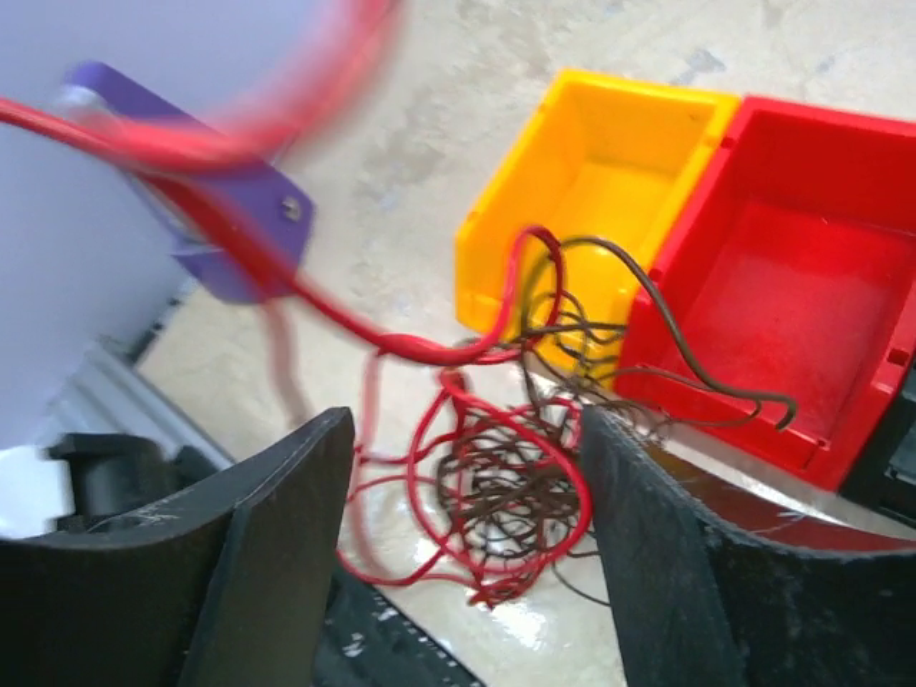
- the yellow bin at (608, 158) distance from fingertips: 33 cm
